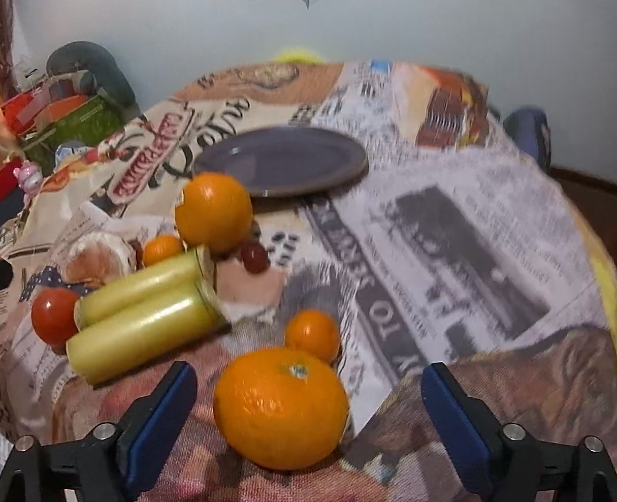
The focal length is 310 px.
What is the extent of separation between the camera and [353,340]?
0.19 meters

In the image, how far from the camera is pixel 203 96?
0.56m

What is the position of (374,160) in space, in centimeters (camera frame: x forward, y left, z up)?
(34.7, -7.5, 10.5)

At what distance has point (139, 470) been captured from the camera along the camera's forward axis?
0.06 m

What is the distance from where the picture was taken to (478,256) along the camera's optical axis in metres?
0.23

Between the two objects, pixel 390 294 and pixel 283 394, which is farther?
pixel 390 294

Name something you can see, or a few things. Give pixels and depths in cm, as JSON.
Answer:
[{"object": "newspaper-print cloth", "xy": [469, 254], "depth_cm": 23.2}, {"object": "flat matte grey plate", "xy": [286, 160], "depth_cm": 36.3}, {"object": "dimpled orange mandarin", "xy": [281, 406], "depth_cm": 11.0}]

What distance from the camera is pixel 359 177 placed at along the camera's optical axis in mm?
320

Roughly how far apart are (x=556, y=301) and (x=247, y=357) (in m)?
0.23

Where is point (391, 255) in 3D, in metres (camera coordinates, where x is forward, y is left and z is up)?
(0.240, -0.064, -0.003)

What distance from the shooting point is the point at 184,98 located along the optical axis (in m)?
0.56

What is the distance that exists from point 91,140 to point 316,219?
1550mm

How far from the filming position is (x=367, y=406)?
0.508 ft

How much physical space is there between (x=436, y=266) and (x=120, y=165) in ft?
1.44

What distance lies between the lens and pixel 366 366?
174 millimetres

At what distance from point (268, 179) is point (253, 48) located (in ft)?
4.04

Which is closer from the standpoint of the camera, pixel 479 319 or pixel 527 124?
pixel 479 319

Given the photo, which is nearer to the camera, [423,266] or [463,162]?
[423,266]
